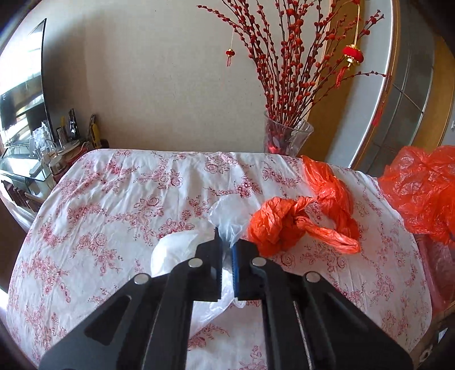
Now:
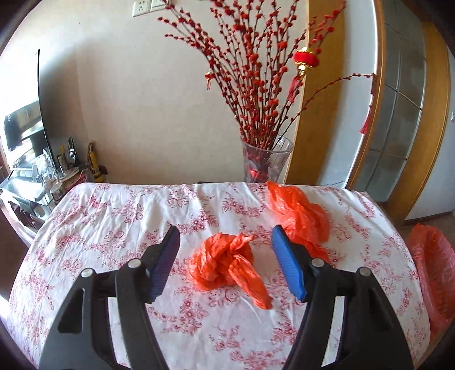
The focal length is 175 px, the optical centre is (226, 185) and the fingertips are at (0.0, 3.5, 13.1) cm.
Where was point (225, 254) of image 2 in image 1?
[287, 216]
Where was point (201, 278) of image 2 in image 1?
[267, 241]
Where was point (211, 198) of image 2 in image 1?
[251, 166]
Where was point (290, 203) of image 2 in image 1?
[325, 176]
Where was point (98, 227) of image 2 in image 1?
[124, 195]
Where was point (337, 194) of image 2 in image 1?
[355, 175]
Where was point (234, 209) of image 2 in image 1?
[274, 179]
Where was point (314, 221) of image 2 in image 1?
[346, 194]
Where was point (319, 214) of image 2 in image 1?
[345, 190]
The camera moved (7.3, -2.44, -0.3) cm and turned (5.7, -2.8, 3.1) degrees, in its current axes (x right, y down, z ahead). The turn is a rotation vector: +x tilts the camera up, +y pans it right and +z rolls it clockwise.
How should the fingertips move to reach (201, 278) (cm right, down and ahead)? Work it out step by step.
Same point in image 1: (267, 241)
Lens distortion: noticeable, but triangulation still works here
Without the rotation = (267, 241) rotated by (-5.7, 2.8, -3.1) degrees = (282, 259)
Shift in x = 282 − 201 = 81 px
Pixels from centre = 282 − 226 = 56 px
Depth = (focal length × move right − pixels from centre × move ahead) ÷ shift = (175 × 7.3 − 56 × (-0.3)) ÷ 81 = (1277.5 − (-16.8)) ÷ 81 = 1294.3 ÷ 81 = 16.0 cm
Right of the camera ≈ -2.5 cm
Down from the camera ≈ 9.4 cm
From the fingertips = (right, down, depth) − fingertips = (-2.5, 9.4, 16.0) − (0.0, 3.5, 13.1) = (-2.5, 5.9, 2.9) cm
Between the fingers? no
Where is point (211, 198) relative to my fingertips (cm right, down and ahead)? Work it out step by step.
Same point in image 1: (251, 166)
Lens distortion: small
Without the rotation = (251, 166) rotated by (-5.7, 2.8, -3.1) degrees = (259, 182)
Shift in x = 259 − 211 = 48 px
Pixels from centre = 259 − 226 = 33 px
Depth = (focal length × move right − pixels from centre × move ahead) ÷ shift = (175 × 7.3 − 33 × (-0.3)) ÷ 48 = (1277.5 − (-9.9)) ÷ 48 = 1287.4 ÷ 48 = 26.8 cm
Right of the camera = (x − centre x) × depth ÷ focal length = (211 − 226) × 26.8 ÷ 175 = -2.3 cm
Down from the camera = (y − centre y) × depth ÷ focal length = (198 − 185) × 26.8 ÷ 175 = 2.0 cm
From the fingertips = (right, down, depth) − fingertips = (-2.3, 2.0, 26.8) − (0.0, 3.5, 13.1) = (-2.3, -1.5, 13.7) cm
Between the fingers? no
